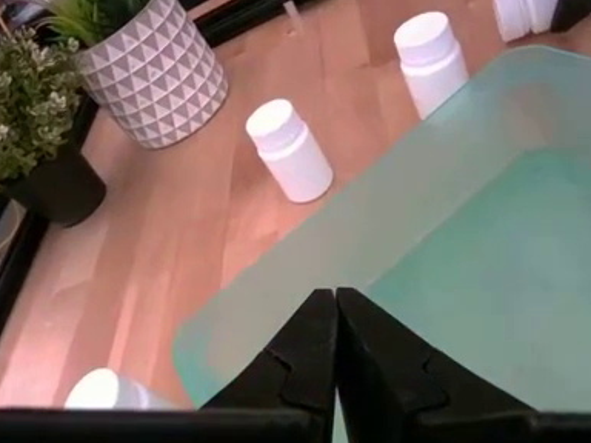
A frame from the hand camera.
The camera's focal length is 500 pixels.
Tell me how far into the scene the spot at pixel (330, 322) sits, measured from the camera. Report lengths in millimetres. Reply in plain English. The depth of the spot at pixel (330, 322) is 89 millimetres.
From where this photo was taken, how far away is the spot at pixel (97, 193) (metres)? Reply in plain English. In this image, the depth of the spot at pixel (97, 193) is roughly 0.509 metres.
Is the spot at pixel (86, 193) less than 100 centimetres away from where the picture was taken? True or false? true
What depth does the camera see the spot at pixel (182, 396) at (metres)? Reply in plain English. The camera is separated from the spot at pixel (182, 396) by 0.306 metres.
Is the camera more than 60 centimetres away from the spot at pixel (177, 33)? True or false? false
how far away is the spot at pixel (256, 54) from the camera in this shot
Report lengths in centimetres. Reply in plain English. The camera sees the spot at pixel (256, 54) at a depth of 57.3 centimetres.
